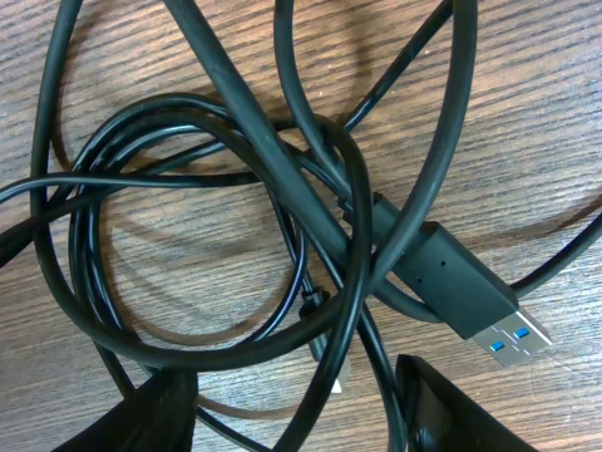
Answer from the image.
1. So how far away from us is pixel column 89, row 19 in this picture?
~10.7 cm
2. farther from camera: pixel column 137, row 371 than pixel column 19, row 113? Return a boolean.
True
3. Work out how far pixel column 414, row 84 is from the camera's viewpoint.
~10.8 cm
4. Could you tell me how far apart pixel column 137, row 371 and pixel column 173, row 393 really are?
~7.6 cm
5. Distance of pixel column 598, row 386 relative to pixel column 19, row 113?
~20.0 cm
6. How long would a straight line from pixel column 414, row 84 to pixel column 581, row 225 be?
~6.4 cm
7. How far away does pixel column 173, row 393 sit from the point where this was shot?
~7.6 cm
